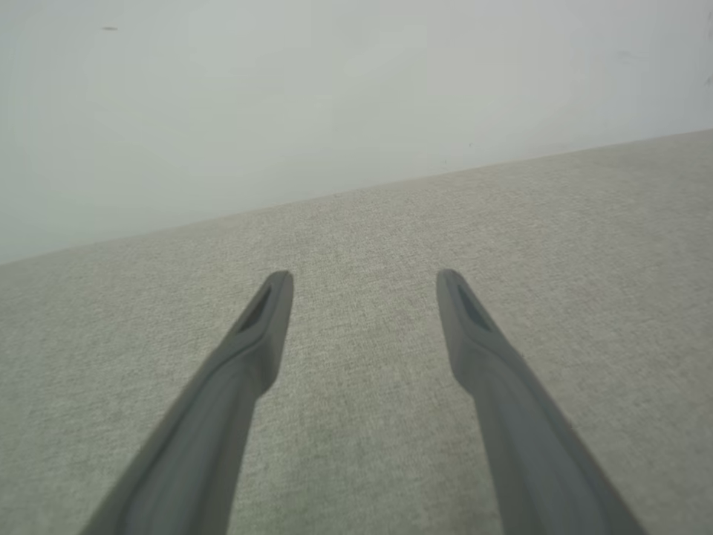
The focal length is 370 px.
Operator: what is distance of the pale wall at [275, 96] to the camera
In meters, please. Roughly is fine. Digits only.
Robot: 0.43
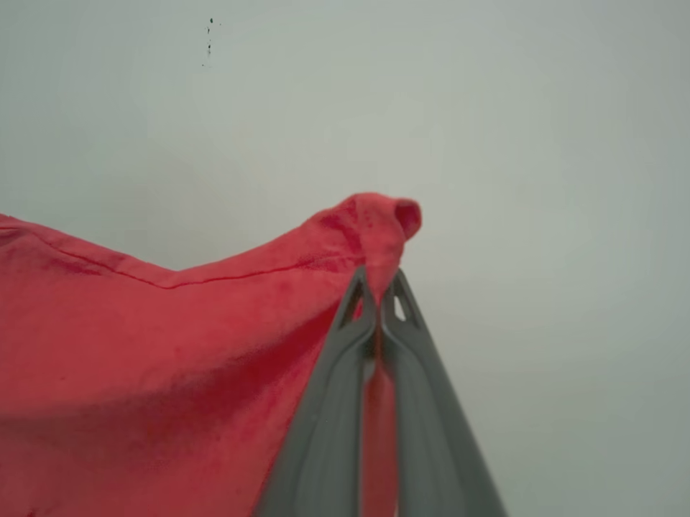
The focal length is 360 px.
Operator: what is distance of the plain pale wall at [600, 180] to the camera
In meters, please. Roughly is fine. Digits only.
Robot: 0.35
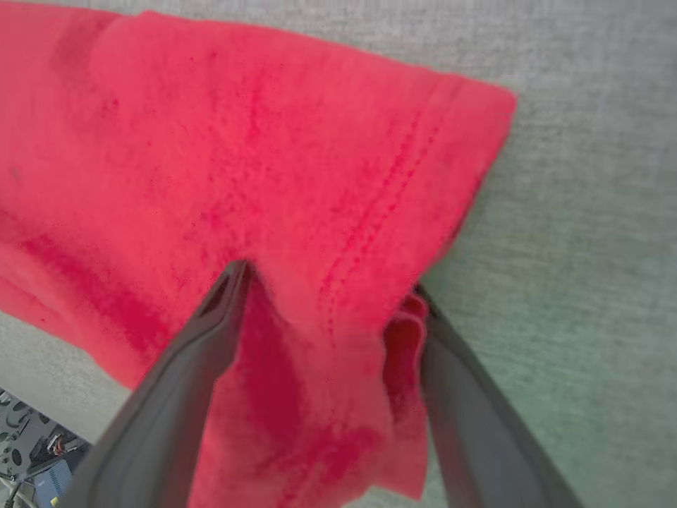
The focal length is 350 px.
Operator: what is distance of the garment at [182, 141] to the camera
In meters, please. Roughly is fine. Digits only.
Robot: 0.11
